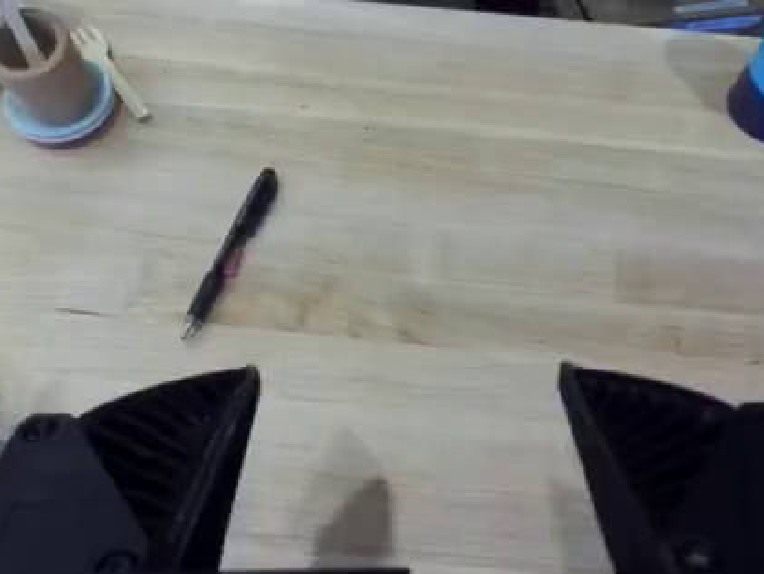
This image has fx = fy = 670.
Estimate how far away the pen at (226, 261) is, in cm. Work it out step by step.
Physical size ≈ 13.8 cm
Edges: (185, 339), (274, 173)
Size in the image = √((274 − 185)² + (339 − 173)²) = 188 px
Depth = focal length × physical size ÷ size in the image = 670 × 13.8 ÷ 188 = 49.2 cm
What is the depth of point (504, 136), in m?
0.524
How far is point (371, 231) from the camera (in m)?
0.485
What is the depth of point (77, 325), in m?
0.449
